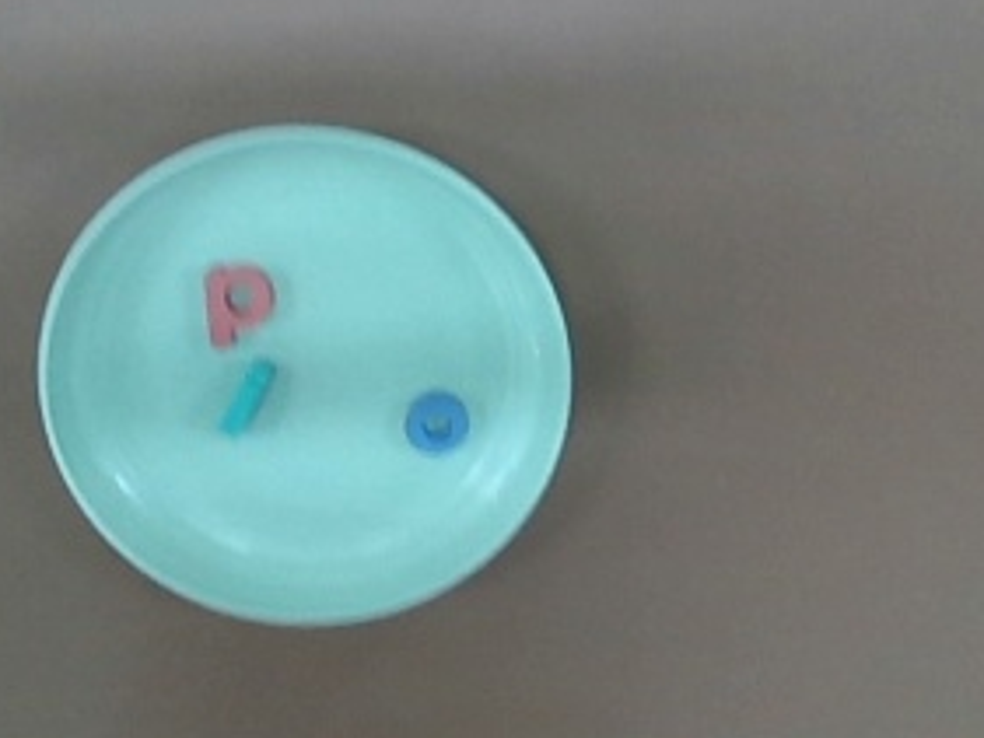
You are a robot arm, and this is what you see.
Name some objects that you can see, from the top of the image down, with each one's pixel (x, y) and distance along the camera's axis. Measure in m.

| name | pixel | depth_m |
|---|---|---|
| red plastic piece | [239, 299] | 0.517 |
| turquoise plate | [299, 375] | 0.529 |

